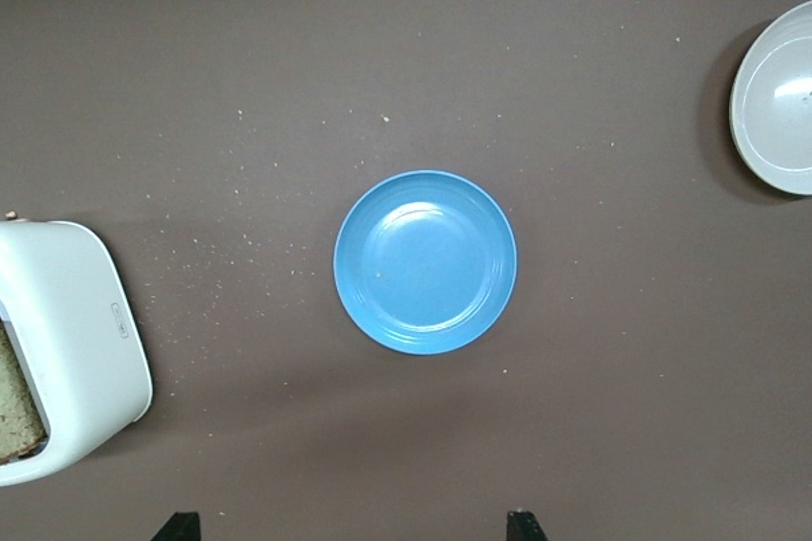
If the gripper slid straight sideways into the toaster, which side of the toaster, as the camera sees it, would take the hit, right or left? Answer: Right.
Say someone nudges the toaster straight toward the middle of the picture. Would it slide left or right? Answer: Right.
